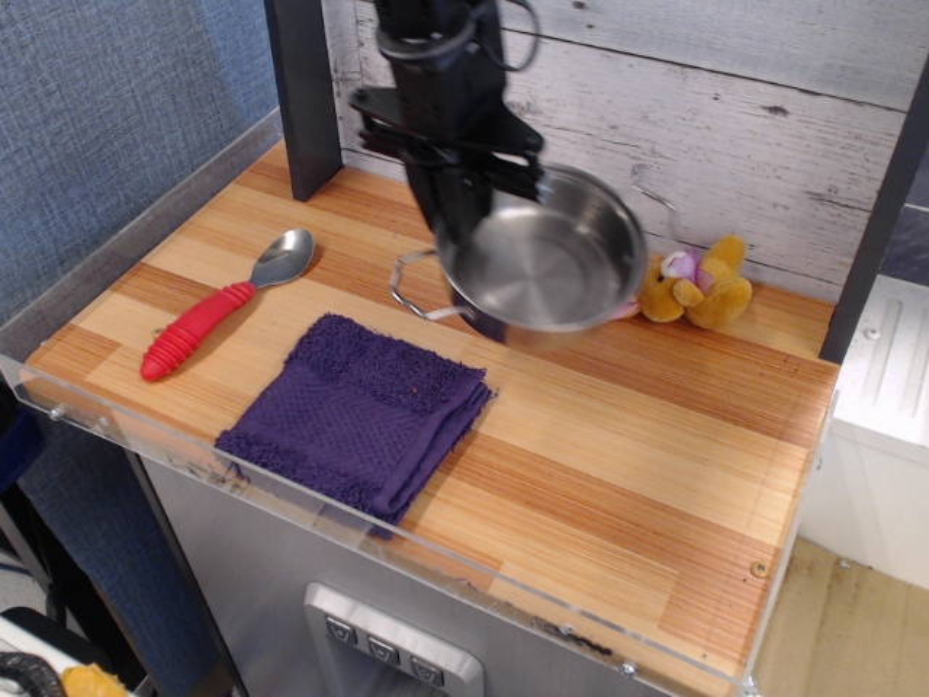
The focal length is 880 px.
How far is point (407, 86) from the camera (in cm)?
37.2
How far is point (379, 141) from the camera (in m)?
0.422
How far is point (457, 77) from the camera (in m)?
0.366
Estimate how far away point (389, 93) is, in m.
0.411
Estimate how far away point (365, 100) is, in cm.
41.0
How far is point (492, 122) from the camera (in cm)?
38.5
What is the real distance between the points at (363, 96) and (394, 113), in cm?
2.3
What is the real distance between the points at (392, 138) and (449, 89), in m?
0.061
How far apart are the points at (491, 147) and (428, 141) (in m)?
0.030
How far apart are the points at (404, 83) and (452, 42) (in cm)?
3.3
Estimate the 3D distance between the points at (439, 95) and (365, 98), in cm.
6.0
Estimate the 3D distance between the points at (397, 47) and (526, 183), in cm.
8.0
